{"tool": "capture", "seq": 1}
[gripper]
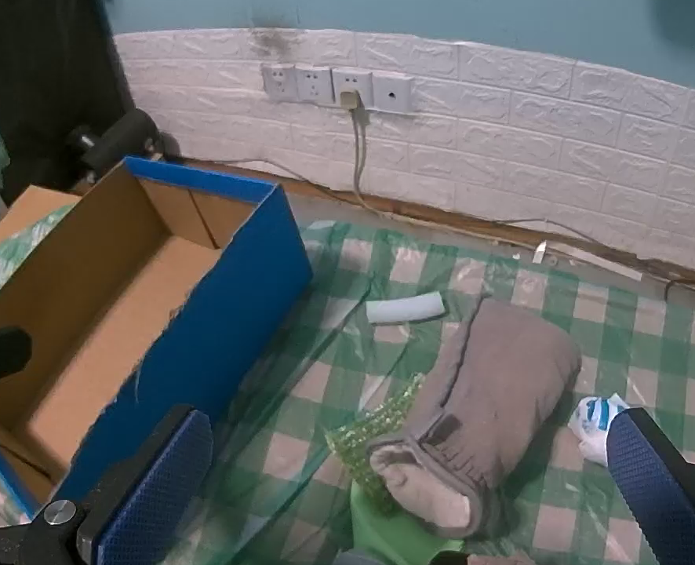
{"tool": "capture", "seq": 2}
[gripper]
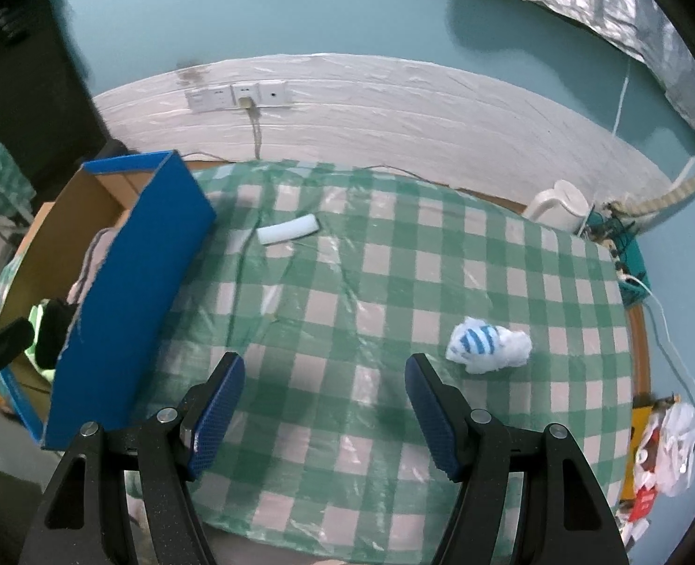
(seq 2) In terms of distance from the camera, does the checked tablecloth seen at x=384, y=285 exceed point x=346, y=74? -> nope
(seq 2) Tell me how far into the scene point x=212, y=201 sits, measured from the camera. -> Its depth is about 33.4 cm.
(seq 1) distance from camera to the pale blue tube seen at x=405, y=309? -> It's roughly 42.0 cm from the lens.
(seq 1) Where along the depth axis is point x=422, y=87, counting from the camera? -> Close to 82.1 cm.
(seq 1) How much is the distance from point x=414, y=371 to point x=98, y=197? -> roughly 36.2 cm
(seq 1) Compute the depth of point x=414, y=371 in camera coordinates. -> The depth is 39.7 cm.
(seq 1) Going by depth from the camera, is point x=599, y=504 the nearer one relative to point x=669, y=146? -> yep
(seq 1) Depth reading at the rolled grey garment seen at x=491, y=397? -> The rolled grey garment seen at x=491, y=397 sits about 32.3 cm away.
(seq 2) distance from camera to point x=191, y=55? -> 52.5 cm, roughly.
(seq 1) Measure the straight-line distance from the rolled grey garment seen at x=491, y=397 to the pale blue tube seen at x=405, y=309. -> It's about 12.4 cm.
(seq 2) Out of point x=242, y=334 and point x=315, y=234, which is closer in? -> Closer: point x=242, y=334
